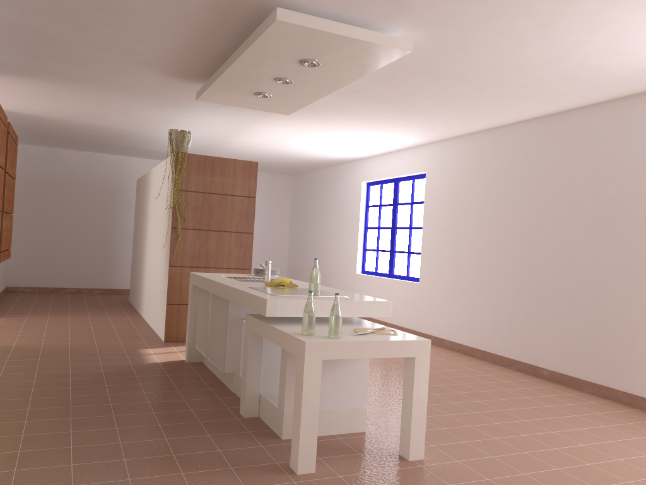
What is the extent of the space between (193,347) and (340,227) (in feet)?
15.4

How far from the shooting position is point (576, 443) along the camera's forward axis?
344cm

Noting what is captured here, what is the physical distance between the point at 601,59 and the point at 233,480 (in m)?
3.52

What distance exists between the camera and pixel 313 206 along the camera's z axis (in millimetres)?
10399

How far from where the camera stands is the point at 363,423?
3.40 m

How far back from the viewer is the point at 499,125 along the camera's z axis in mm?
5941

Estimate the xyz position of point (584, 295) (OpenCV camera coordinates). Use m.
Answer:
(2.28, 0.47, 4.89)

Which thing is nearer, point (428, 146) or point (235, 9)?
point (235, 9)

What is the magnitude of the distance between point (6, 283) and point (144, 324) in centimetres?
393

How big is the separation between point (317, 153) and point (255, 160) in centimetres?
151

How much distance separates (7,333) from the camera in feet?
19.0

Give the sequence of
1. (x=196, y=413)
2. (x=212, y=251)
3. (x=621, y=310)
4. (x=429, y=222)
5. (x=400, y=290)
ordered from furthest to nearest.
(x=400, y=290)
(x=429, y=222)
(x=212, y=251)
(x=621, y=310)
(x=196, y=413)

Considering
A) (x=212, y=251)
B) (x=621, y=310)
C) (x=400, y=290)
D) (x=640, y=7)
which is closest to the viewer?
(x=640, y=7)

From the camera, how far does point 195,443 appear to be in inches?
120

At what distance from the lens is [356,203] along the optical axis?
888 cm

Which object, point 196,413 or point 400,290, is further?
point 400,290

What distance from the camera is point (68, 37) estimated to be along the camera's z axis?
13.2 feet

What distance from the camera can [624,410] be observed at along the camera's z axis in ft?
14.0

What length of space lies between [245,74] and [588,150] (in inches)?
120

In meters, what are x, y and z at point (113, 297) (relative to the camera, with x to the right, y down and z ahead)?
(-3.58, 0.94, 9.55)

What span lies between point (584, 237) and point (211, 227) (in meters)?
3.68

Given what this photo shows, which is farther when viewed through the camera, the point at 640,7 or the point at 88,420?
the point at 88,420

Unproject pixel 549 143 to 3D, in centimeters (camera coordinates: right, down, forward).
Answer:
(217, -94, 534)
